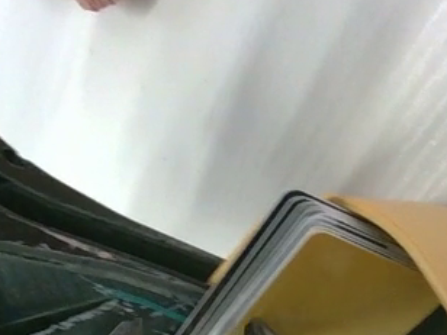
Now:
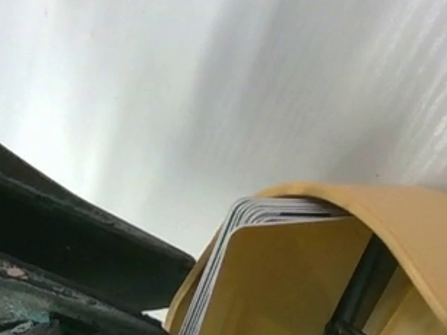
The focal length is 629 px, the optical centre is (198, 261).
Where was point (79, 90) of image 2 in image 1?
[125, 141]
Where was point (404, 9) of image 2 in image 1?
out of view
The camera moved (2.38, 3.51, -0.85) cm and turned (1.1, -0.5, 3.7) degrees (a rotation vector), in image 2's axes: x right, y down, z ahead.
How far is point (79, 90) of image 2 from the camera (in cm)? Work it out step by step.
Same point in image 1: (125, 141)
Lens distortion: small
Without the rotation = (125, 141) rotated by (-1.1, 0.5, -3.7) degrees = (124, 158)
Shift in y = 158 - 90 = 68 px
Pixels from centre = 158 - 261 = -103 px
Depth = (focal length · move down - pixels from centre · move ahead) / shift = (629 · 3.51 - (-103) · (-0.85)) / 68 = (2207.79 - 87.55) / 68 = 2120.24 / 68 = 31.2 cm
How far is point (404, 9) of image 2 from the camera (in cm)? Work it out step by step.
Same point in image 1: out of view, so can't triangulate
Estimated depth ≈ 15.4 cm
